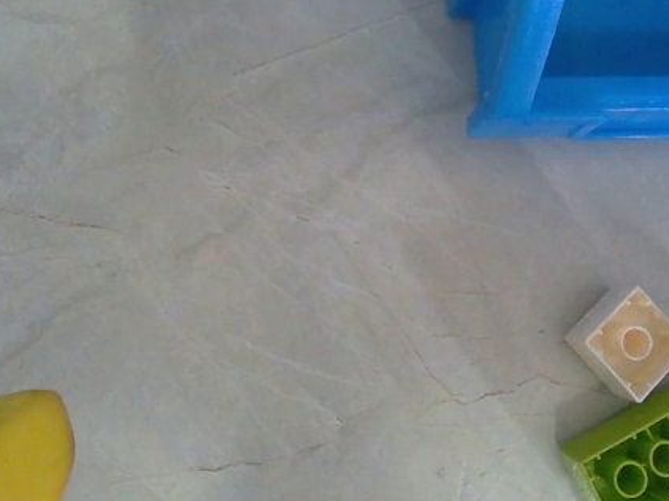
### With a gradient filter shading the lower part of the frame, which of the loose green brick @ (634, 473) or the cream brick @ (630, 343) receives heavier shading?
the loose green brick

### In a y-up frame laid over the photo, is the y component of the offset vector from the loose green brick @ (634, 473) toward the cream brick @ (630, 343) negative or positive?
positive

